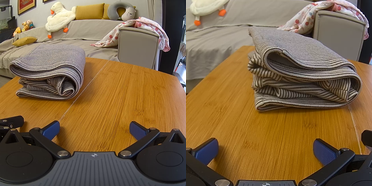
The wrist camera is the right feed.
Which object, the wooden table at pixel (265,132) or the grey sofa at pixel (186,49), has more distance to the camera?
the grey sofa
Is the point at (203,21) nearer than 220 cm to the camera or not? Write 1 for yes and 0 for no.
1
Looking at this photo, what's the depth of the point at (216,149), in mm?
~132 mm
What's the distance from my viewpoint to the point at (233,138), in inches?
~6.3 in
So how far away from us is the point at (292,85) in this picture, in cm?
~20.3 cm
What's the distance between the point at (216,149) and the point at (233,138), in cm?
~3.0 cm
